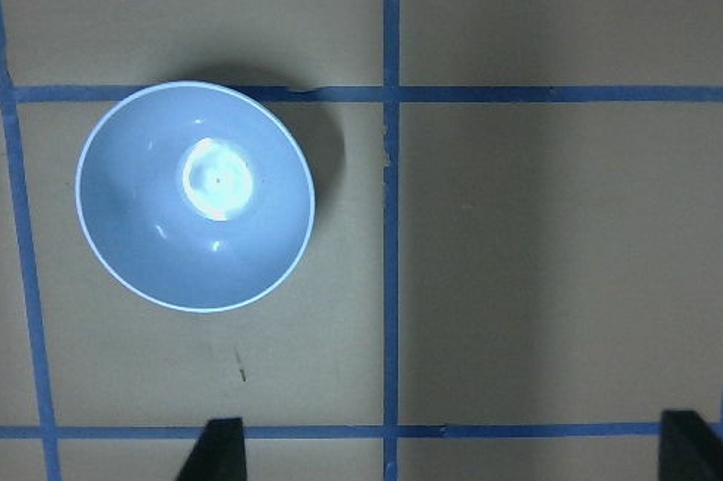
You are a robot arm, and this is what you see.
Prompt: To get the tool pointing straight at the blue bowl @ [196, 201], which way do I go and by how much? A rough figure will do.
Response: Left: 6 in, up: 1 in.

